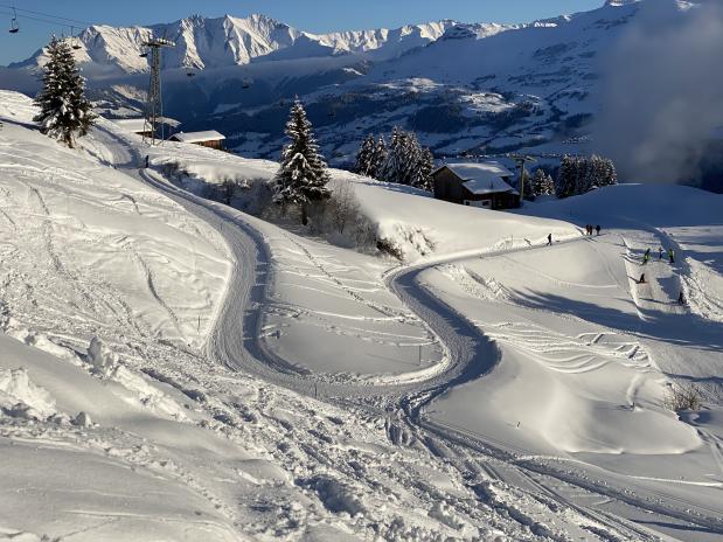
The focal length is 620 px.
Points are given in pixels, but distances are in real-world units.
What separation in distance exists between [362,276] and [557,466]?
2045cm

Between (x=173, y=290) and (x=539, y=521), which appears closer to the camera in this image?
(x=539, y=521)

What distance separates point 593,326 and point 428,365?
1658cm

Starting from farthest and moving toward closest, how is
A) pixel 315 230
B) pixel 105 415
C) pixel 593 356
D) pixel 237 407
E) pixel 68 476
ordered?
pixel 315 230, pixel 593 356, pixel 237 407, pixel 105 415, pixel 68 476

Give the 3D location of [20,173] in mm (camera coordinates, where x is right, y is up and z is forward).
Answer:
(-17027, 4869, 30766)

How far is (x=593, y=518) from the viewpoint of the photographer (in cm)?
1141

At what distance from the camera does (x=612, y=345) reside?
3092cm

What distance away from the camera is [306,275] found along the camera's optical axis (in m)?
29.7

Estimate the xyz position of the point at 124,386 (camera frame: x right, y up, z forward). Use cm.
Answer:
(-430, -209, 1119)

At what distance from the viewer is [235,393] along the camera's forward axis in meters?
14.6

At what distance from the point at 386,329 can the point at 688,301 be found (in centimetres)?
2613

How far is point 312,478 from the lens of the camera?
1020cm

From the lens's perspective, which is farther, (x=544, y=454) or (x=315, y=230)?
(x=315, y=230)

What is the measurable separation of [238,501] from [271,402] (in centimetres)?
622

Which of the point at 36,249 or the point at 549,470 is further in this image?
the point at 36,249

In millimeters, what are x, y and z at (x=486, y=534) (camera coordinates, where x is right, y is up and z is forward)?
(1941, -4090, 9570)

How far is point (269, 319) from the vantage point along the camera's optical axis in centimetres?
2283

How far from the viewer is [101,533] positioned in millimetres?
5852

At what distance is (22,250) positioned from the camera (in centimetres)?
2239

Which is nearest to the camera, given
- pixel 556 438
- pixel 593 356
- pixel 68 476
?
pixel 68 476

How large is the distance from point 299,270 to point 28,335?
17.9 m

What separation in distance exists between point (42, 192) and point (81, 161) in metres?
12.7

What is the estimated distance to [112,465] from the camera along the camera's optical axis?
762 centimetres
